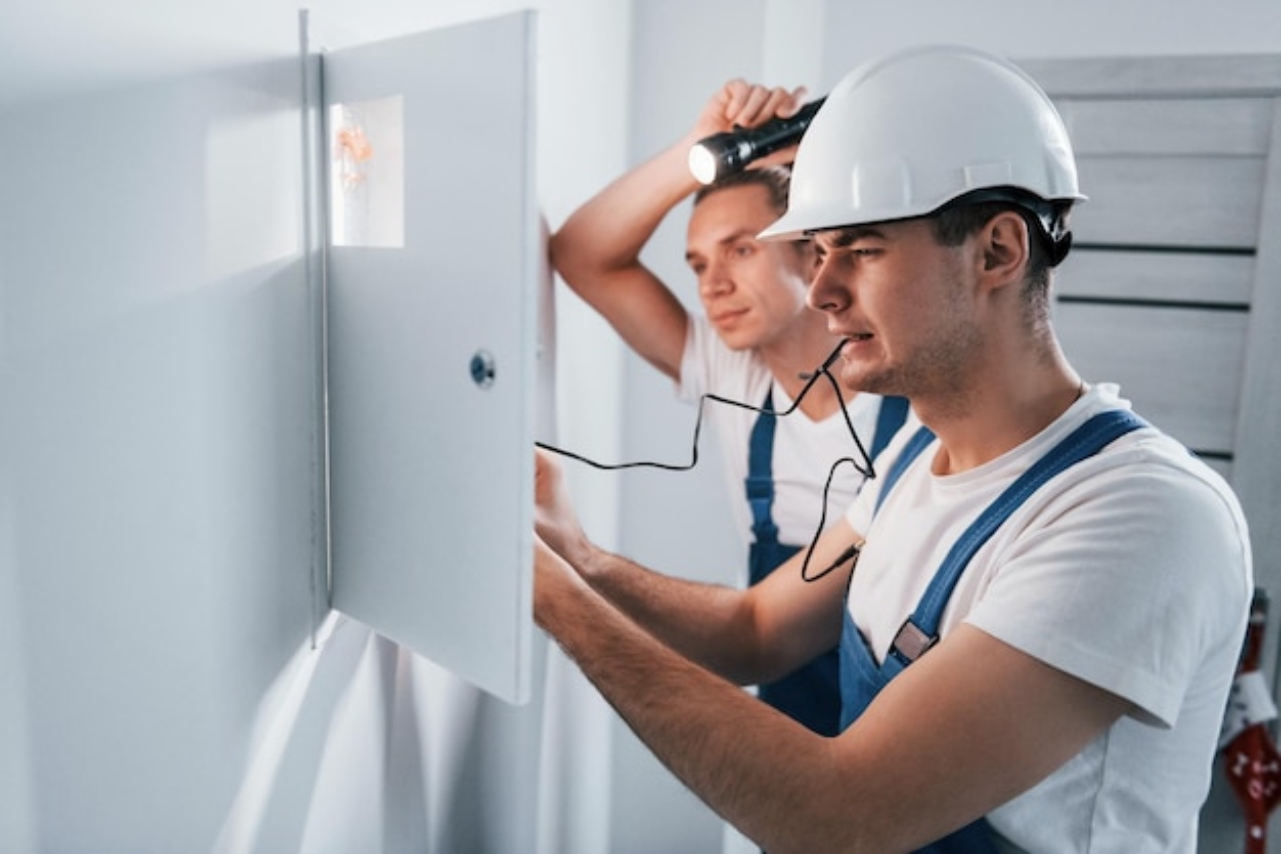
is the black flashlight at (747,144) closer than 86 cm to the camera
no
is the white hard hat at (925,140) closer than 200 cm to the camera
yes
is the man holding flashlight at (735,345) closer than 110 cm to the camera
no
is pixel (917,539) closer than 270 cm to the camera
yes
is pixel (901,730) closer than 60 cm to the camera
no
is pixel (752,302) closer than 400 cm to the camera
yes
